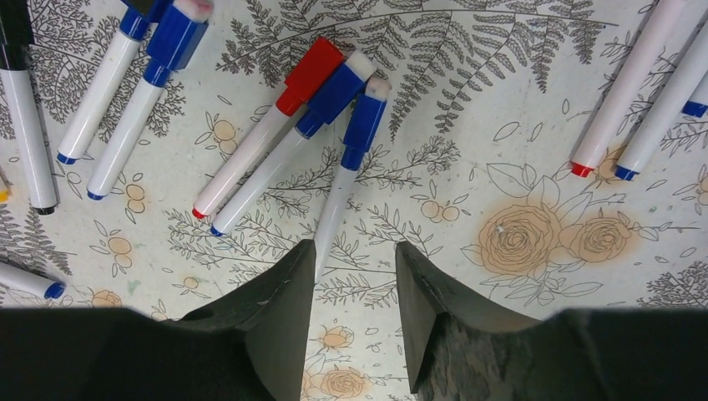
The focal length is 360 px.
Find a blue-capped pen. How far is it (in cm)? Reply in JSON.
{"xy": [370, 108], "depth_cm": 14.8}
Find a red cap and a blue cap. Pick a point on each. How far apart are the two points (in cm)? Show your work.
Red cap: pixel (323, 58), depth ~ 14.1 cm
Blue cap: pixel (178, 35), depth ~ 14.2 cm
Offset across the image ~ 5.8 cm
Depth offset = 14.2 - 14.1 = 0.1 cm
Total distance = sqrt(offset across the image**2 + depth offset**2) = sqrt(5.8**2 + 0.1**2) = 5.8 cm
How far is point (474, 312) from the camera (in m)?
0.08
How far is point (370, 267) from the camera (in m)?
0.20
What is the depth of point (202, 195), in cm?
17.5
